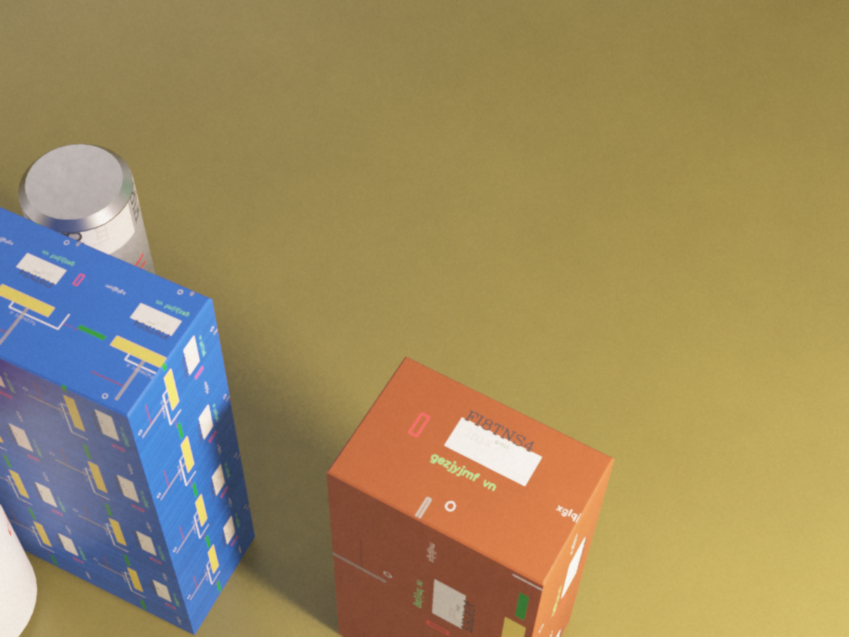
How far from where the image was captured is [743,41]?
90.9cm

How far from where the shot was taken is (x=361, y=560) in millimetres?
594

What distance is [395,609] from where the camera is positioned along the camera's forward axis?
0.618 metres

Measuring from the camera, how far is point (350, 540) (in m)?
0.584

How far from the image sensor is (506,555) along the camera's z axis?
0.526 m

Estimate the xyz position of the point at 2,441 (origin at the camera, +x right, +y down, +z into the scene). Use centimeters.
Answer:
(-17.5, 5.1, 59.1)

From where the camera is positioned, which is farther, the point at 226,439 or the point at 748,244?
the point at 748,244

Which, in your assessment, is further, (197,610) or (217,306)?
(217,306)

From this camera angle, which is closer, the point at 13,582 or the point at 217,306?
the point at 13,582

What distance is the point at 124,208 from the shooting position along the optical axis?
0.662m

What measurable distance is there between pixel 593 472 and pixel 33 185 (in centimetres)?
29.7

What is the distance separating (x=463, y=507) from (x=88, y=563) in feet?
0.729

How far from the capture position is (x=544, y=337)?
0.780m

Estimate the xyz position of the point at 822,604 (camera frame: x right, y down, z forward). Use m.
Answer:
(0.195, 0.140, 0.697)

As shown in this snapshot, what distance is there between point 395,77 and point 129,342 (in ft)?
1.327

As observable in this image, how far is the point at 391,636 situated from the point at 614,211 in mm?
304

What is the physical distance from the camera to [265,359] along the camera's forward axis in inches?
30.26
